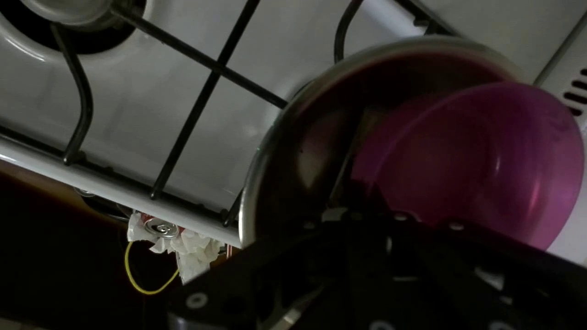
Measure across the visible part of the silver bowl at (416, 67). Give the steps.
True span ≈ 12.4 cm
Opposite edges: (242, 196), (471, 41)
Span in the image = √((471 − 242)² + (196 − 41)²) = 277 px
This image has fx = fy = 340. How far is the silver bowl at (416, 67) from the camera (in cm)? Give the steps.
Distance = focal length × true span / span in the image = 340 × 12.4 / 277 = 15.2 cm
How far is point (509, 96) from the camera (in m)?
0.159
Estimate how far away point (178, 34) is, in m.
0.258
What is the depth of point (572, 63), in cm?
28.2
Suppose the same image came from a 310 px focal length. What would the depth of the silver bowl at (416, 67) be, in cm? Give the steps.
Distance = focal length × true span / span in the image = 310 × 12.4 / 277 = 13.9 cm
